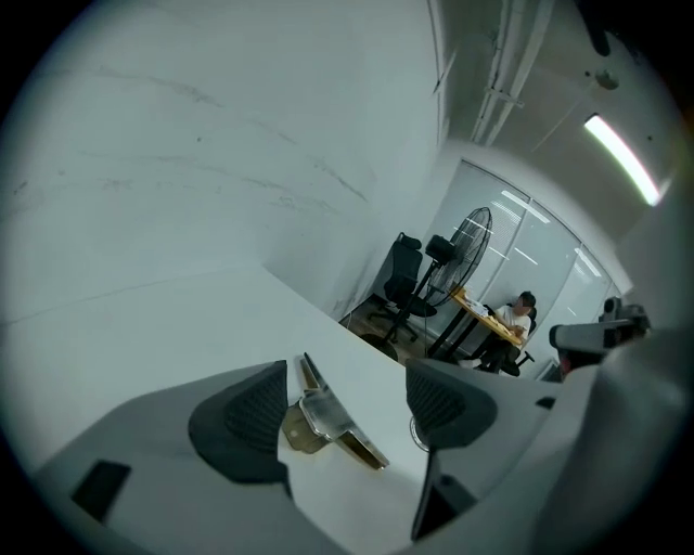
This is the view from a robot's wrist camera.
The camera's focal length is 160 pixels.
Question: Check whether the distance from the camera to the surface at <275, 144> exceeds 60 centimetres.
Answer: Nope.

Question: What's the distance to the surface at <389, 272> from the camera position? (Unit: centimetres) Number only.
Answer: 230.3

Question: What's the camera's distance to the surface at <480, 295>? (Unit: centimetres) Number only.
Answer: 189.1

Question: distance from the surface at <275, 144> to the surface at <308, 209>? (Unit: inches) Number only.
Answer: 8.3

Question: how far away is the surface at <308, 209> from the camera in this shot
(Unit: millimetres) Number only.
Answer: 466

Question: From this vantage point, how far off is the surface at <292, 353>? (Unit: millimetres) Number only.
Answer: 237

